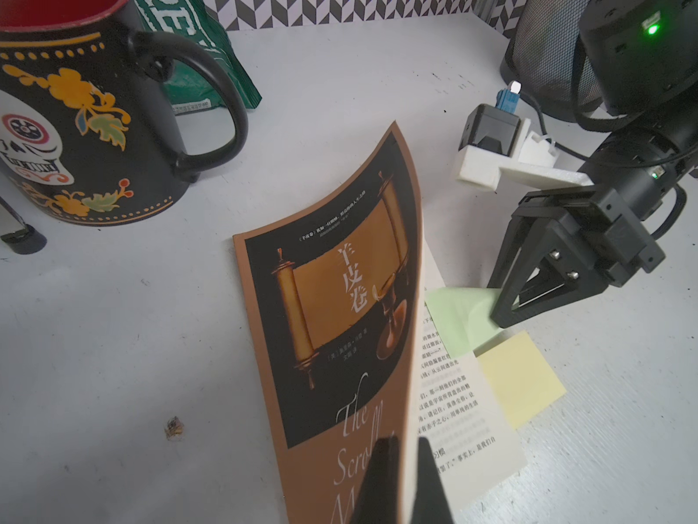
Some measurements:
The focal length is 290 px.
What's the camera depth reading for the point at <173, 173>? Tell me briefly. It's about 24.0 centimetres away.
Give me the range from the camera to the yellow sticky note @ <514, 380>. Tell me briefly. Around 21.6 centimetres.
Camera-wise, the point at <504, 420> or the point at <394, 101>, which is closer? Tell me briefly. The point at <504, 420> is in front.
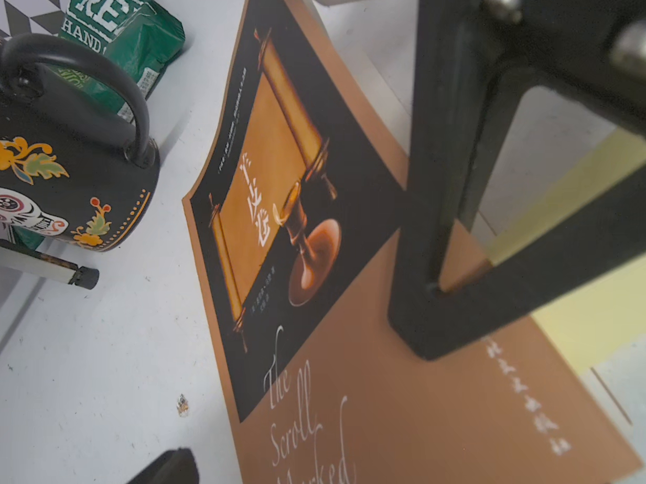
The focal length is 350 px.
What's the camera depth reading for the brown cover @ <357, 401>? Tell me briefly. It's about 10.5 centimetres away.
Give me the range from the camera to the point at <604, 200>. Tell me briefly. Around 5.3 centimetres.
Camera-wise, the point at <230, 132> or the point at <320, 266>, which is closer? Tell me briefly. The point at <320, 266> is in front.
